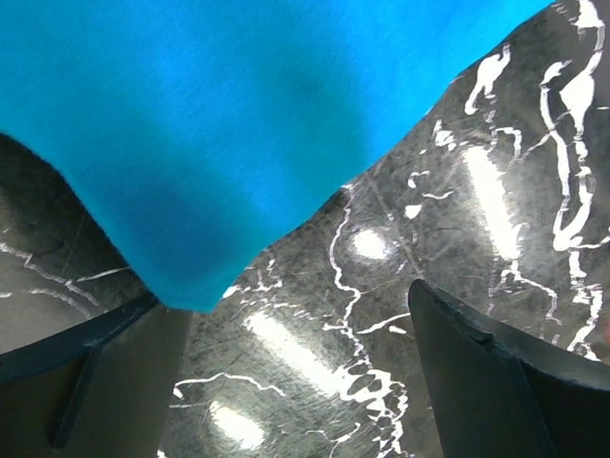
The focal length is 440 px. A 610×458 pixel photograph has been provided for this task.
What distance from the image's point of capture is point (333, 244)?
16.7 centimetres

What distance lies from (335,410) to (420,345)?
4.08 inches

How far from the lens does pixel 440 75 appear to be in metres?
0.11

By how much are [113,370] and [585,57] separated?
0.19 metres

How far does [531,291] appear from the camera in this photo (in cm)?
23.4

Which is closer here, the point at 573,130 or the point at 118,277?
the point at 118,277

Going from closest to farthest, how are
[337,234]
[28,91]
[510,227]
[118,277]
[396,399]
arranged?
[28,91] → [118,277] → [337,234] → [510,227] → [396,399]

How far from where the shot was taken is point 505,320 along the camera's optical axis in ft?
0.79

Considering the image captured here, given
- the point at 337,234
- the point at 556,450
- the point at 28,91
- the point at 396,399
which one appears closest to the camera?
the point at 556,450

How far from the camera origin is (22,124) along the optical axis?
0.302ft

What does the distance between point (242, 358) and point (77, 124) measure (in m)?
0.12

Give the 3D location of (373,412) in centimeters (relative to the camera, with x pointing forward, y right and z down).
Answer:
(23.8, 3.7, 9.9)

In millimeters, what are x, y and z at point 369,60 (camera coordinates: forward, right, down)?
(100, 15, -38)

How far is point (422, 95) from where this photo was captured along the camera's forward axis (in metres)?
0.11

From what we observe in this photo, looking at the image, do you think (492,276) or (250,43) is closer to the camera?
(250,43)

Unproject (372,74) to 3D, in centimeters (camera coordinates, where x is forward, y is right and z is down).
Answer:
(10.2, 1.5, -3.5)

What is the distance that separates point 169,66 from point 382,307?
0.14 m

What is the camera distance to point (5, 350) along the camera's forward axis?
5.50 inches

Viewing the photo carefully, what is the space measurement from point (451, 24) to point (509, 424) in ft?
0.29

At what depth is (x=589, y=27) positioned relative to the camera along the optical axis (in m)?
0.16

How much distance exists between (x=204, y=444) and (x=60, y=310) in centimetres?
10.1

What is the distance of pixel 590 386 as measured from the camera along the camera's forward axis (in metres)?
0.06
